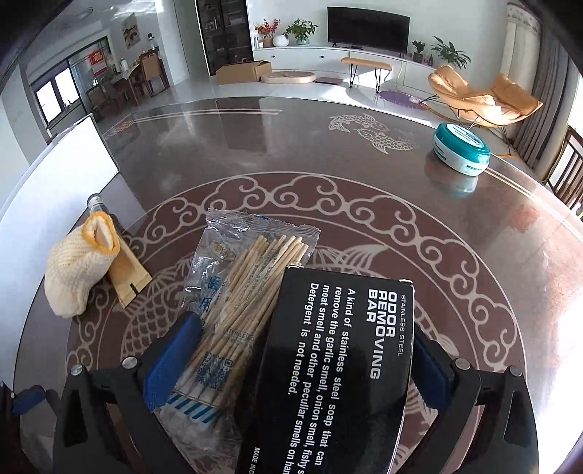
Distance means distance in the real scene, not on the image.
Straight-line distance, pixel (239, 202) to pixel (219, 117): twenty centimetres.
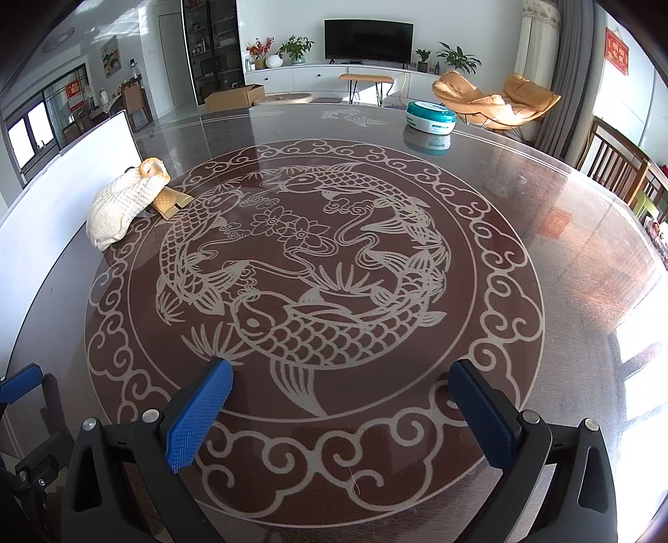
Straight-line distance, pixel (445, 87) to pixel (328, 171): one hundred eighty centimetres.
